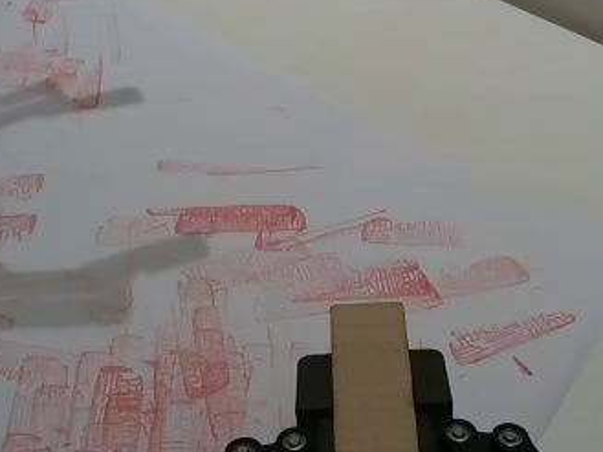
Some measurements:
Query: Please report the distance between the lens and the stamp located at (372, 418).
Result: 148 mm
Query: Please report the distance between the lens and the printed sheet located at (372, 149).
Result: 267 mm
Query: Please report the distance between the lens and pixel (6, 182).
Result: 248 mm
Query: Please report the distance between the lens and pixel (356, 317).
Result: 162 mm
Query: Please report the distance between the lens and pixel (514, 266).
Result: 230 mm
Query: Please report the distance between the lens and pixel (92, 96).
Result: 282 mm
